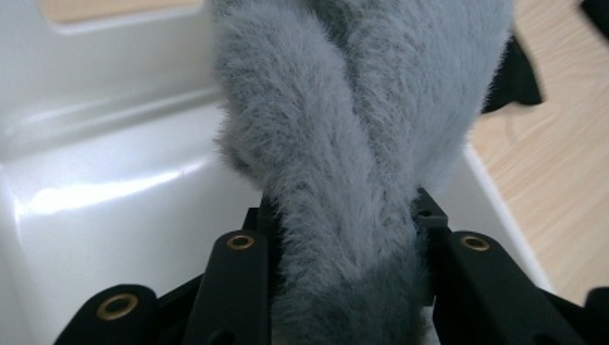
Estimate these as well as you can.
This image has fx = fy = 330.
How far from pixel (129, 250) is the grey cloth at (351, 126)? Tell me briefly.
It's about 15.6 cm.

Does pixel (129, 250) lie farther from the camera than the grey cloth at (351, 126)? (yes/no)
Yes

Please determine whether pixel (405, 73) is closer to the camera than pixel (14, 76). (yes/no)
Yes

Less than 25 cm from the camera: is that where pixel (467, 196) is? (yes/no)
Yes

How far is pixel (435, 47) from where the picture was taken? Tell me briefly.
About 8.6 cm.

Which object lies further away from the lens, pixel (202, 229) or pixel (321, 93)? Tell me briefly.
It would be pixel (202, 229).

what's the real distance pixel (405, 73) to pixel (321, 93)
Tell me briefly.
Roughly 2.3 cm.

